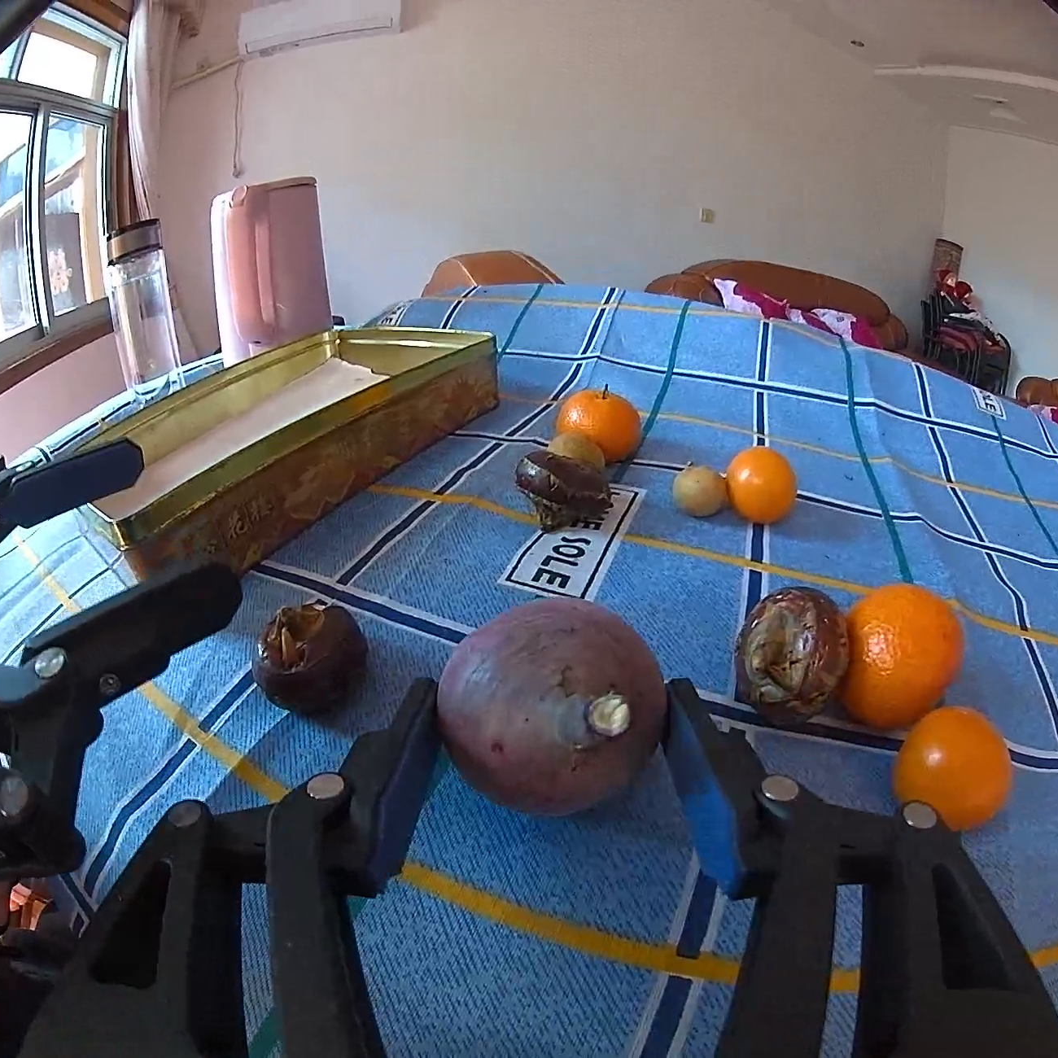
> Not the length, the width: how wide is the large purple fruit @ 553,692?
4.8 cm
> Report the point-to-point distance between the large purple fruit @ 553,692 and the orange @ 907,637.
10.2 cm
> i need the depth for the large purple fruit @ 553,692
9.1 cm
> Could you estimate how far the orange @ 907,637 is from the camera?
11.3 cm
